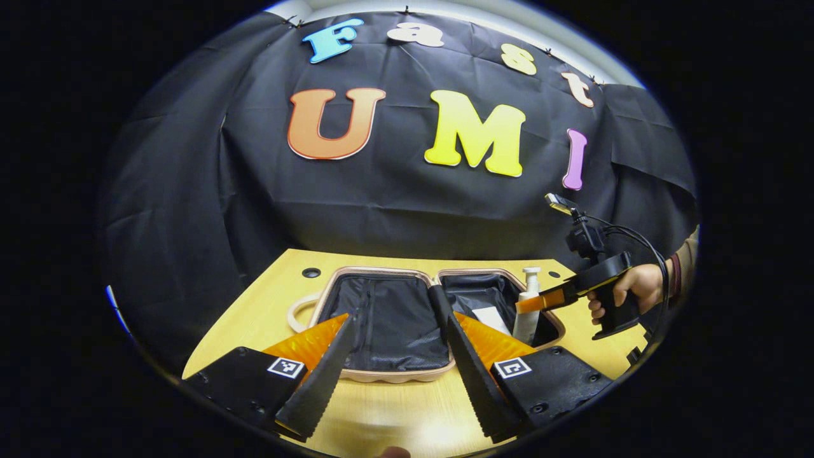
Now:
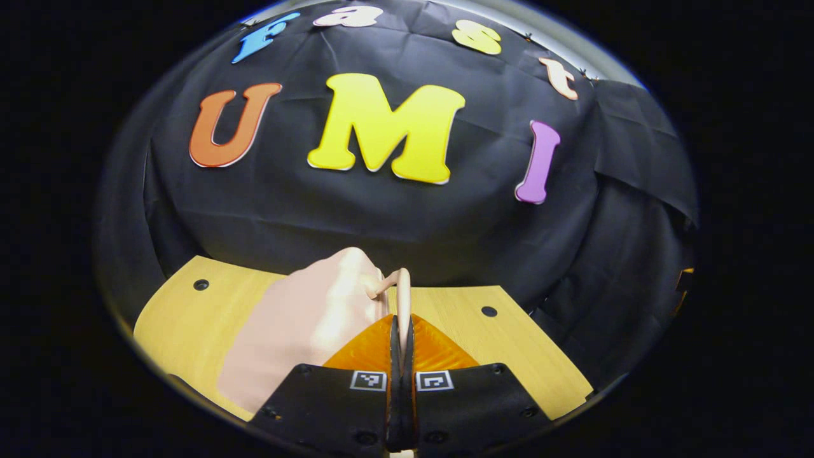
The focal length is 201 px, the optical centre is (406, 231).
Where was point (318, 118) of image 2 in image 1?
[429, 124]
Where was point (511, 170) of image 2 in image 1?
[558, 166]
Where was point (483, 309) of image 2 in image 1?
[550, 273]
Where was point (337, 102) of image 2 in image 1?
[442, 113]
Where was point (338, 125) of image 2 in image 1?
[446, 131]
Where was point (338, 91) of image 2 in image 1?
[441, 105]
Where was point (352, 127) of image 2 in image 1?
[457, 134]
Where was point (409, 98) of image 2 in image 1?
[491, 114]
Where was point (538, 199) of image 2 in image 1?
[577, 186]
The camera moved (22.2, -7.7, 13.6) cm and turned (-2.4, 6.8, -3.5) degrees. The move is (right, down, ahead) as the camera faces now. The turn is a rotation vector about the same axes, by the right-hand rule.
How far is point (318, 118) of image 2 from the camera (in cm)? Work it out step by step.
Match in image 1: (429, 124)
Lens distortion: too large to triangulate
Depth by eye ≈ 34.9 cm
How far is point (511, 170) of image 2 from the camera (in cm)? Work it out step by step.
Match in image 1: (558, 166)
Lens distortion: too large to triangulate
Depth by eye ≈ 46.6 cm
